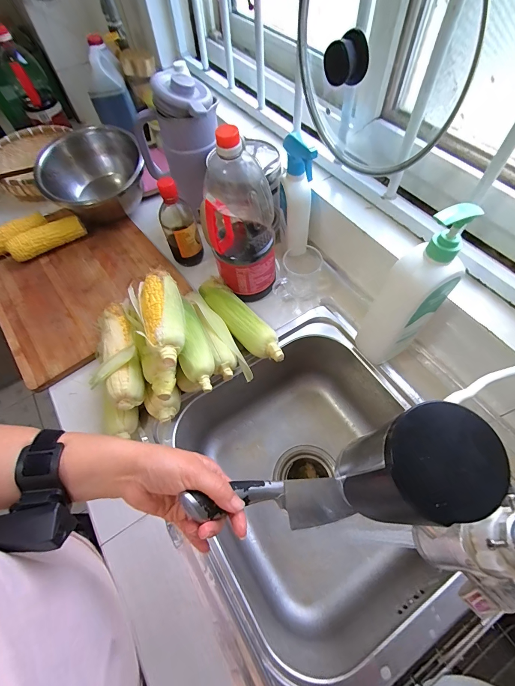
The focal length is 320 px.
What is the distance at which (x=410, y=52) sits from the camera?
47.8cm

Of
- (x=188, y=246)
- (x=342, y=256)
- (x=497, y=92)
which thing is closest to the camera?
(x=497, y=92)

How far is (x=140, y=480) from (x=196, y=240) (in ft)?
1.607

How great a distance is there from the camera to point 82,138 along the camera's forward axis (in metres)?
0.739

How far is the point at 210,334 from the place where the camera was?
52.8 centimetres

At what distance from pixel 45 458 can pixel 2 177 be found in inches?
32.09

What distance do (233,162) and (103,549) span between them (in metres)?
0.570

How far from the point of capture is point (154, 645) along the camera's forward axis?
398 millimetres

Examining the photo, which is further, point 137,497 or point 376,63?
point 376,63

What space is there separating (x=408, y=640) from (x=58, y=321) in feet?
2.422

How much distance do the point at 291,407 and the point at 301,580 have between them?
1.032 ft

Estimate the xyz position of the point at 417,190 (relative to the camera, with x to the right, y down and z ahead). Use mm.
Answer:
(290, -277, 577)

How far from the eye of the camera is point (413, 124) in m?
0.447

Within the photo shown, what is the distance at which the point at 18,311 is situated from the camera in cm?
63.6

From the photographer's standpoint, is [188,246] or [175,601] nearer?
[175,601]

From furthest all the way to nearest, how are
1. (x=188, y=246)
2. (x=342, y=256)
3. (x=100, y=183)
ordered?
(x=100, y=183)
(x=342, y=256)
(x=188, y=246)

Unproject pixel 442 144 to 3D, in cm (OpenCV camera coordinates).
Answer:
(27.8, -29.7, 47.7)

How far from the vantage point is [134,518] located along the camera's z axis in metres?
0.462

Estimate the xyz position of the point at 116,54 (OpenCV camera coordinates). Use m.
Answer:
(-0.373, -0.762, 0.840)

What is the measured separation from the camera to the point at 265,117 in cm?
70.6

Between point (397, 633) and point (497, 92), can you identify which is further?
point (497, 92)

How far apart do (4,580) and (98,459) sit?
0.102 meters

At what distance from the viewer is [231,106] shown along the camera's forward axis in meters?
0.732
